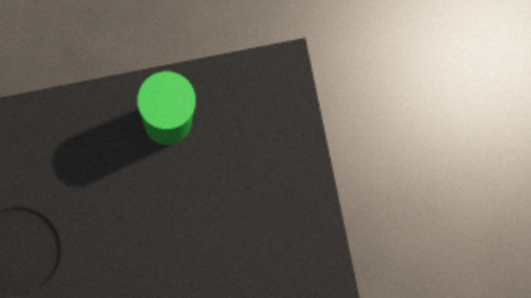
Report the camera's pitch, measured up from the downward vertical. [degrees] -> about 6°
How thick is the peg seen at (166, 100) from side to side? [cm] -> about 1.8cm
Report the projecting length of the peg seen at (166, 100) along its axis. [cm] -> about 7.0cm
